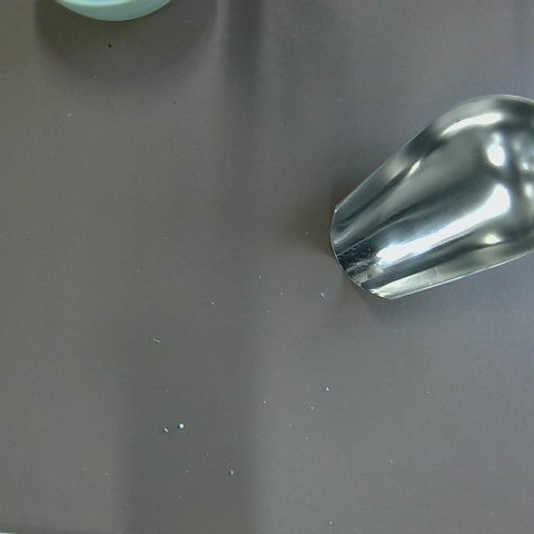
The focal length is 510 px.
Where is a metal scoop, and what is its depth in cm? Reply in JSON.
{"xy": [482, 188], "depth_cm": 31.5}
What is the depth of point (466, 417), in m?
0.334
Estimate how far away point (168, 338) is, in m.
0.357
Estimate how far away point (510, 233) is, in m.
0.310
